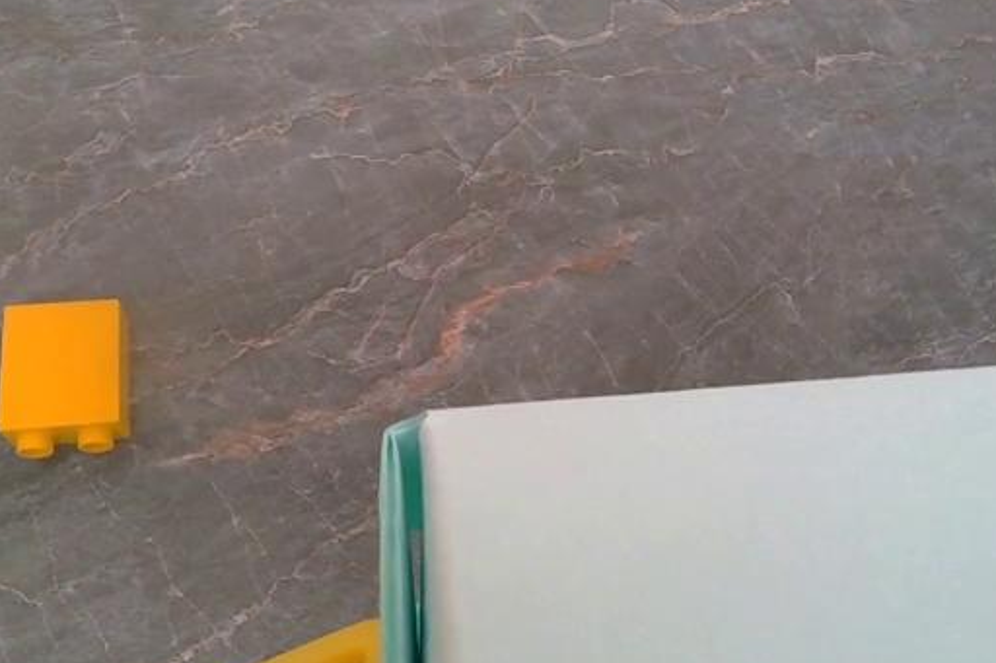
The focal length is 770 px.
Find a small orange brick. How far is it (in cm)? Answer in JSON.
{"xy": [61, 378], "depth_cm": 21.1}
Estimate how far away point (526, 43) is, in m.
0.31
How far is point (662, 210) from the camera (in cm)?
28.6
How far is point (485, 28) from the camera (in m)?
0.31
